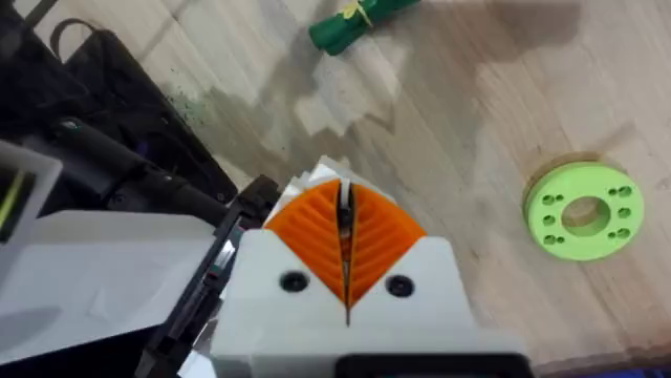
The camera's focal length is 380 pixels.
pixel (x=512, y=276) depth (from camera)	37.9 cm
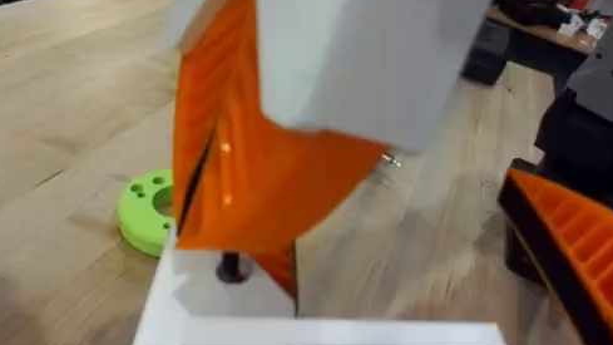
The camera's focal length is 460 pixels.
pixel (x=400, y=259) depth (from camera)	40.3 cm
